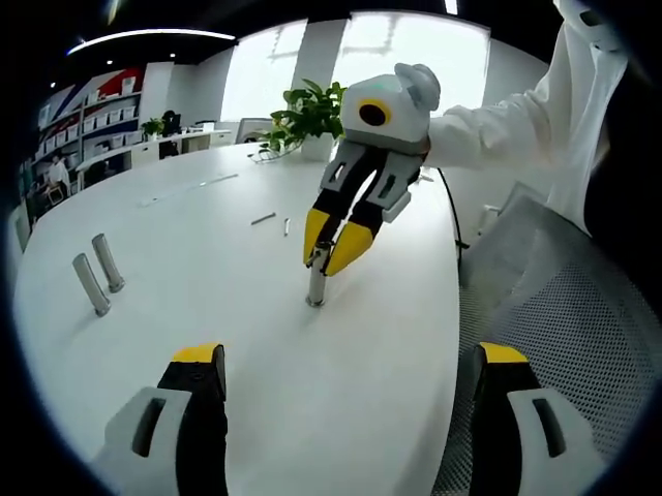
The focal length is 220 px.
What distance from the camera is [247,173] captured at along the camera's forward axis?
0.555 metres

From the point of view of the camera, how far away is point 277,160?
757 mm

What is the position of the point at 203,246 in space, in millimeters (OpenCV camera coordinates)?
(-188, -7, 245)

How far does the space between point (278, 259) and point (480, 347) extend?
22.8 centimetres

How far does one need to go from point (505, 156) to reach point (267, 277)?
0.347 metres

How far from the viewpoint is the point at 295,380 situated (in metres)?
0.138

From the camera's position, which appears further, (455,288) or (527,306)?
(455,288)

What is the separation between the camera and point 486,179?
192.3cm

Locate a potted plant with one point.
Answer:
(305,109)

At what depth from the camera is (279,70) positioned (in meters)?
2.324

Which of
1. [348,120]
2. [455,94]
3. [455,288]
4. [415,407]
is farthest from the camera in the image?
[455,94]

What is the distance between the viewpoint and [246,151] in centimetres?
88.1

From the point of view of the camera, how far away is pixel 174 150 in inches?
100.85

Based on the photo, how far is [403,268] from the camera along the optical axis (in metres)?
0.294

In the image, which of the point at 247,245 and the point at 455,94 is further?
the point at 455,94

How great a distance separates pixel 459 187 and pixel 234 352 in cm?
250.6

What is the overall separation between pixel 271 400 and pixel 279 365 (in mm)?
31

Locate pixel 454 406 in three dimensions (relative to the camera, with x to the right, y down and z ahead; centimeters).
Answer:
(9.8, 13.9, 14.2)
